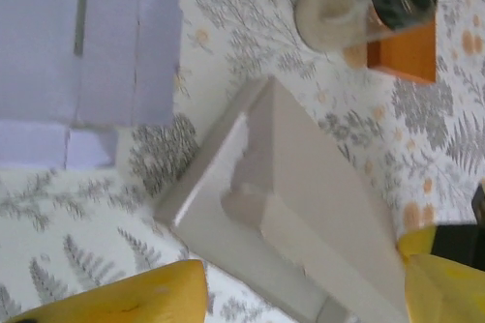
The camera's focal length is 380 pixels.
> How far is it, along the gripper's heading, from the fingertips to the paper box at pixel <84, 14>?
6.4 in
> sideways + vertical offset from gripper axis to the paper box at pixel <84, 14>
5.1 in to the left, then 1.6 in up
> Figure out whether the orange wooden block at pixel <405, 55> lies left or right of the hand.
Right
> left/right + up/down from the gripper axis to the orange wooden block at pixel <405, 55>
4.7 in to the right, then 1.3 in down
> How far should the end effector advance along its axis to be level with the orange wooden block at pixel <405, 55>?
14.4 in
